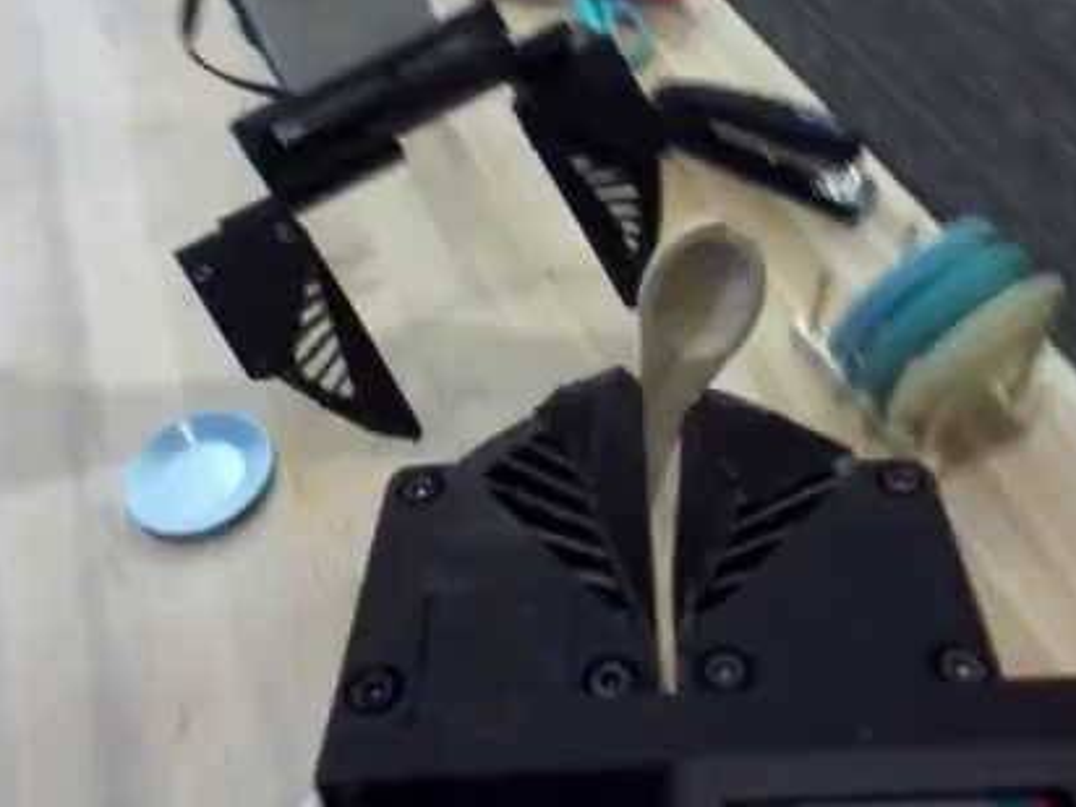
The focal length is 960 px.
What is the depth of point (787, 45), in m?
2.021
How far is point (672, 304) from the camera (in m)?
0.201
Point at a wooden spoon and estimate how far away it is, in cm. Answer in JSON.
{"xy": [690, 338], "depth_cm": 20.2}
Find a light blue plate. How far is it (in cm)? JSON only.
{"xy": [199, 474], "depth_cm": 52.9}
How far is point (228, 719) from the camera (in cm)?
45.1
